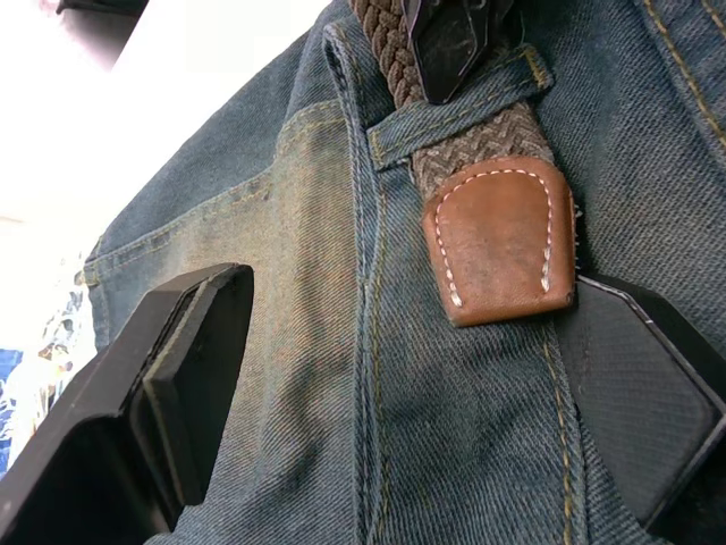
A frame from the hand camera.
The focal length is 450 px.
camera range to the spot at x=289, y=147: 0.151m
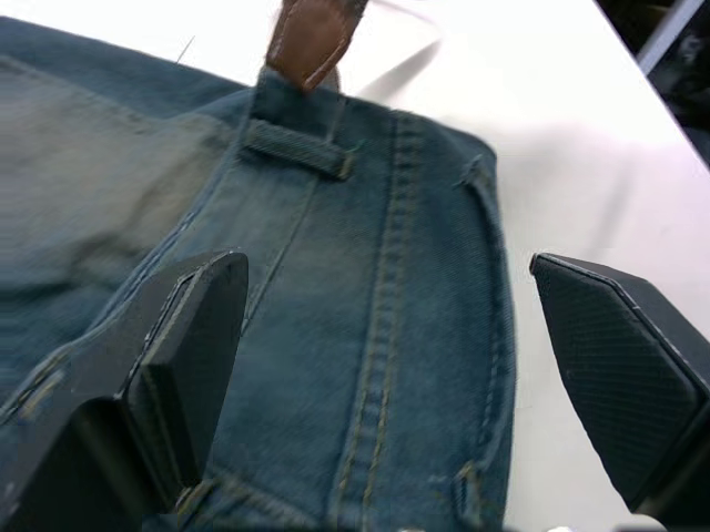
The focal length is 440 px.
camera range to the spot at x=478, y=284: 0.189m
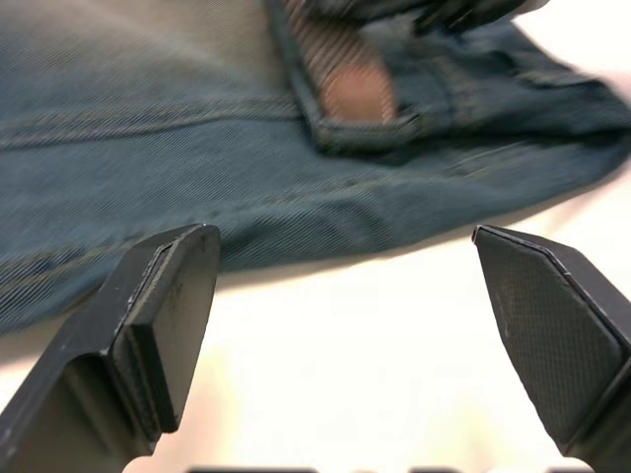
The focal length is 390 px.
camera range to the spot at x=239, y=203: 0.143m
